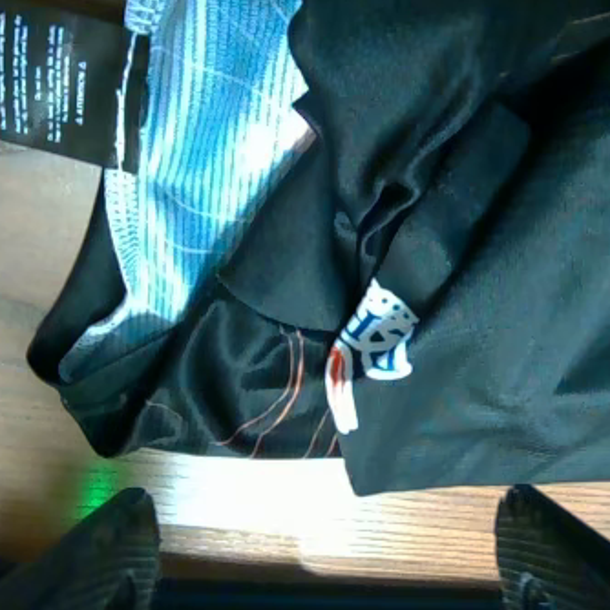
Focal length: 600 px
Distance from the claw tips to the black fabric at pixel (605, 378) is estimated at 9.3cm.
